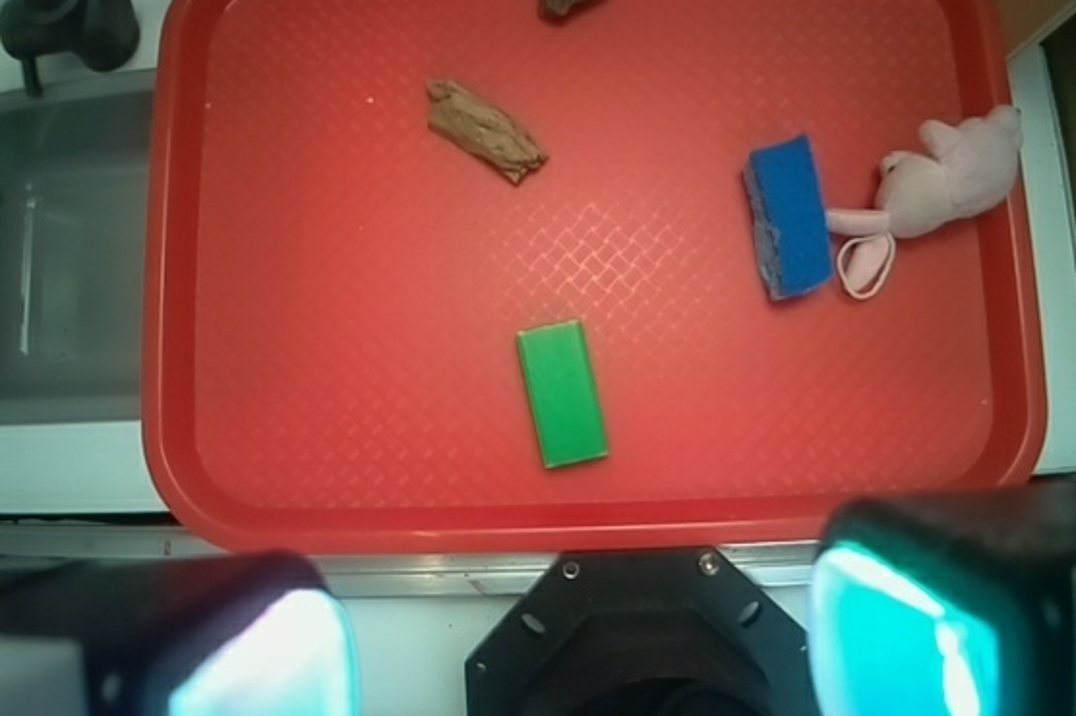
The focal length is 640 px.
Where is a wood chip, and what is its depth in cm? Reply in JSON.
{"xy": [484, 128], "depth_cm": 29.8}
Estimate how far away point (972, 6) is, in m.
0.300
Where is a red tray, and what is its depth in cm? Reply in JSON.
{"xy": [328, 380], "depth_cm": 29.1}
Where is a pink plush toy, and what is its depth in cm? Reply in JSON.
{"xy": [949, 173], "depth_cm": 28.5}
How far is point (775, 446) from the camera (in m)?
0.296
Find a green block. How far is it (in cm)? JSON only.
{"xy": [564, 391], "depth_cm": 28.9}
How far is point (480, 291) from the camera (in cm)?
29.7
